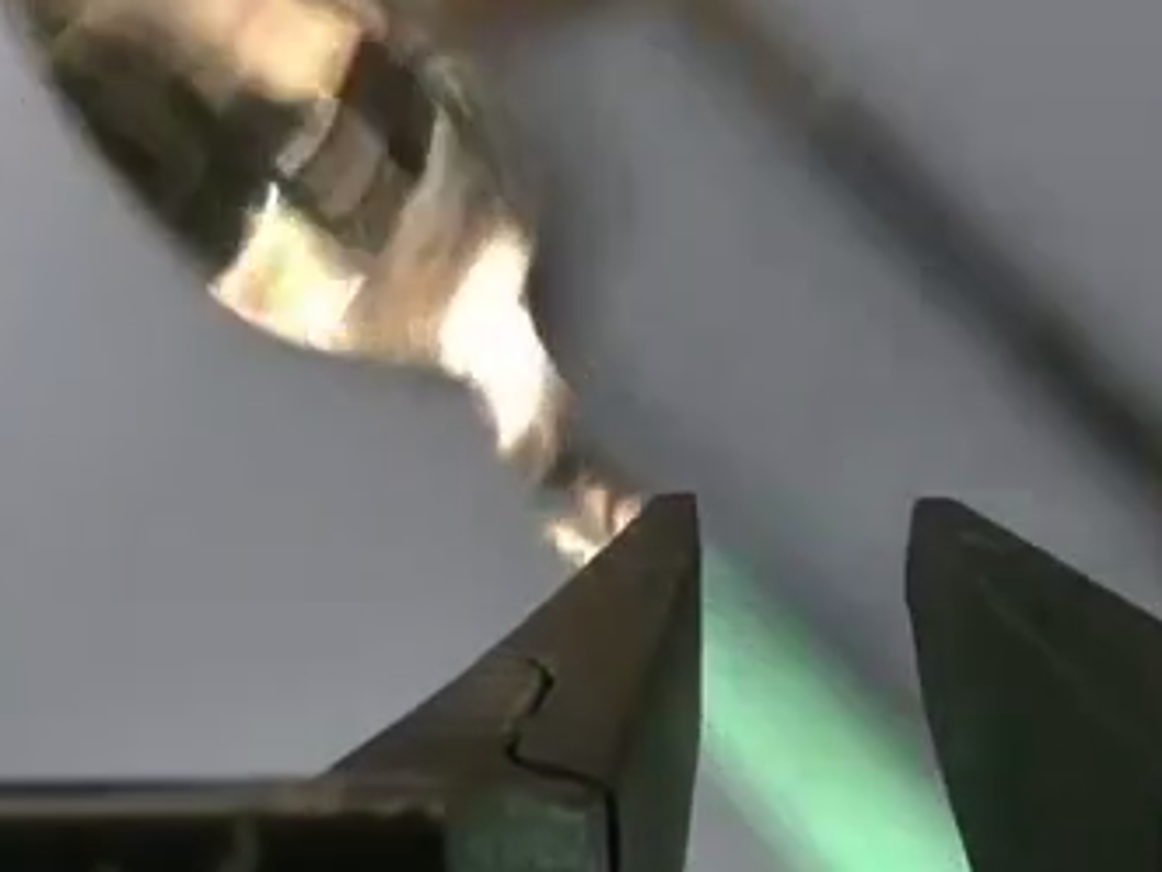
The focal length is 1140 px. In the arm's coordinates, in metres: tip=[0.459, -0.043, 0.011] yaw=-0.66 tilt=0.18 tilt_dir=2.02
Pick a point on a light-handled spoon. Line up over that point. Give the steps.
Light-handled spoon: pixel (257, 85)
Going straight down, the gripper lands at: (820, 494)
Error right in the picture: about -0.060 m
Error up in the picture: about 0.043 m
Picture right, in the arm's axes = (cos(yaw), sin(yaw)) = (cos(-0.66), sin(-0.66)) = (0.790, -0.613)
Picture up, in the arm's axes = (-sin(yaw), cos(yaw)) = (0.613, 0.790)
Move = error right * picture right + error up * picture up = -0.060 * (0.790, -0.613) + 0.043 * (0.613, 0.790) = (-0.021, 0.071) m
Goal = tip + move = (0.459, -0.043) + (-0.021, 0.071) = (0.438, 0.028) m
Length of the move = sqrt((-0.021)^2 + 0.071^2) = 0.074 m
Lined up before the move (within 0.02 m)? 0.074 >= 0.02, so no
